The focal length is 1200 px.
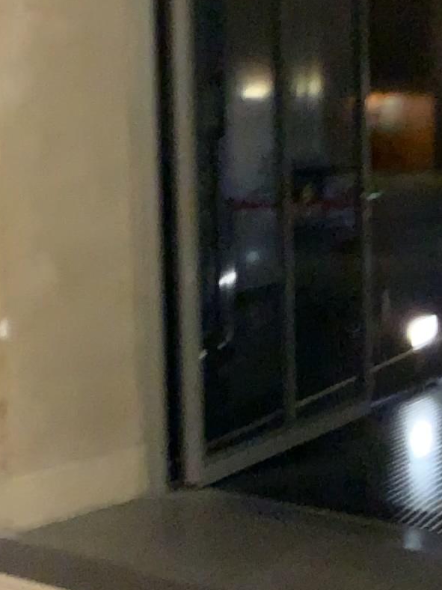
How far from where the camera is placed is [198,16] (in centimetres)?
448

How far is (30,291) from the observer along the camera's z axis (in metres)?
4.18

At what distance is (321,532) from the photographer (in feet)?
13.6

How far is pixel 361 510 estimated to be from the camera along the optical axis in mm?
4402

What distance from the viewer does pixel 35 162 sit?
4121 mm

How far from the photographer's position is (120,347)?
4499 millimetres

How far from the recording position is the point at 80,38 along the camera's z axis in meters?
4.20

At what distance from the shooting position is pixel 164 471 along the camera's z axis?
4674 millimetres
